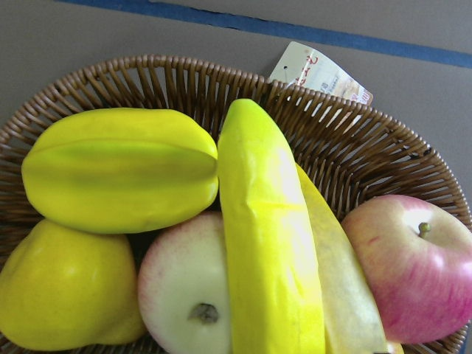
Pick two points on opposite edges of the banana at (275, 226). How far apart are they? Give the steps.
Real size ~ 3.6 cm
Opposite edges: (225, 231), (309, 224)
Apparent size = sqrt((309 - 225)**2 + (231 - 224)**2) = 84 px
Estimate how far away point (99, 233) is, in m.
0.174
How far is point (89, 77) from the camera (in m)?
0.184
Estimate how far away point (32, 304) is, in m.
0.162
